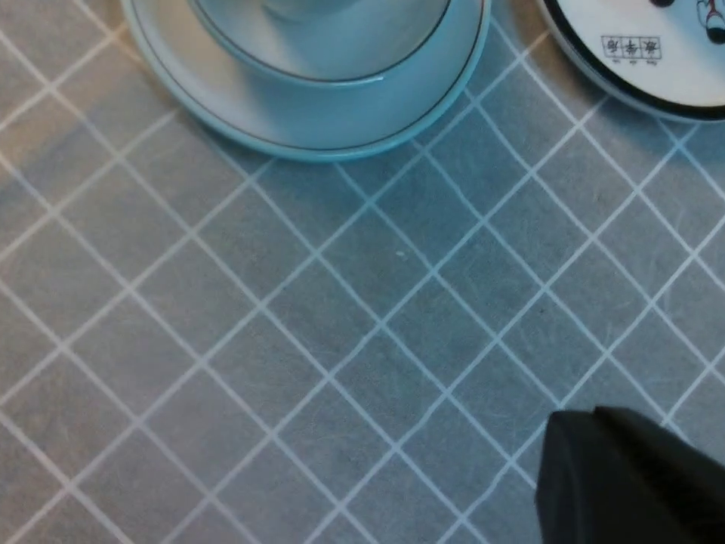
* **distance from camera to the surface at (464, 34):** 0.351 meters
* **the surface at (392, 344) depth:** 0.345 meters
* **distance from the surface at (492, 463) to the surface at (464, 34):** 0.218 meters
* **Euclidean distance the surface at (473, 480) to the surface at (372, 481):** 0.052 meters
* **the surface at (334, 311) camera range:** 0.340 meters
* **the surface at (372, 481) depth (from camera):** 0.336 meters
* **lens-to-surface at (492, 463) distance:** 0.350 meters
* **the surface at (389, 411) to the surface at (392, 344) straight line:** 0.033 meters
